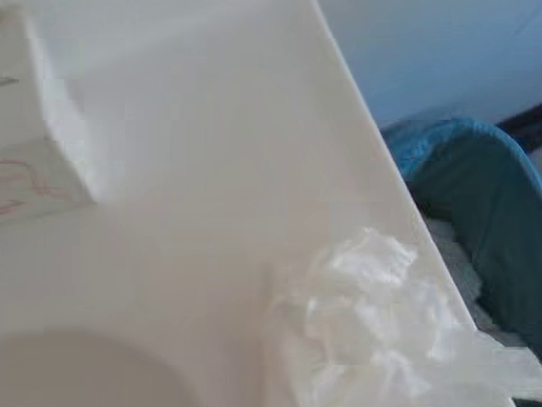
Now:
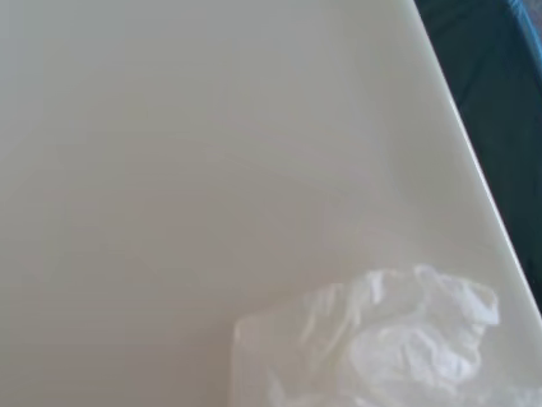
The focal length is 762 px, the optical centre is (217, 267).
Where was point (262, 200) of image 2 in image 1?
[292, 210]
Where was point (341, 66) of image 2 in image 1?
[332, 142]
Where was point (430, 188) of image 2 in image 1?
[384, 203]
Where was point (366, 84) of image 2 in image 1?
[346, 151]
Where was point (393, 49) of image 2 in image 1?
[359, 133]
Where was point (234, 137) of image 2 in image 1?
[277, 178]
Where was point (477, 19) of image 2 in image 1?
[488, 164]
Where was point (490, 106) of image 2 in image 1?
[509, 234]
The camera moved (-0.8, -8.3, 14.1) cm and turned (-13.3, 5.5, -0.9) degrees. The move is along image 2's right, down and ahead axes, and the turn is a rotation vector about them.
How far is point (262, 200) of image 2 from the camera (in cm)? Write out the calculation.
Same point in image 1: (292, 210)
Lens distortion: small
Without the rotation = (292, 210) rotated by (13.3, -5.5, 0.9) degrees = (222, 27)
Shift in y = 27 - 200 = -173 px
Pixels from centre = 27 - 267 = -240 px
Depth = (focal length · move down - pixels from centre · move ahead) / shift = (762 · (-8.3) - (-240) · 14.1) / (-173) = (-6324.6 - (-3384)) / (-173) = -2940.6 / (-173) = 17.0 cm
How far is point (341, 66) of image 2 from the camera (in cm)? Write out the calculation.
Same point in image 1: (332, 142)
Lens distortion: small
Without the rotation = (332, 142) rotated by (13.3, -5.5, 0.9) degrees = (266, -47)
Shift in y = -47 - 66 = -113 px
Pixels from centre = -47 - 267 = -314 px
Depth = (focal length · move down - pixels from centre · move ahead) / shift = (762 · (-8.3) - (-314) · 14.1) / (-113) = (-6324.6 - (-4427.4)) / (-113) = -1897.2 / (-113) = 16.8 cm
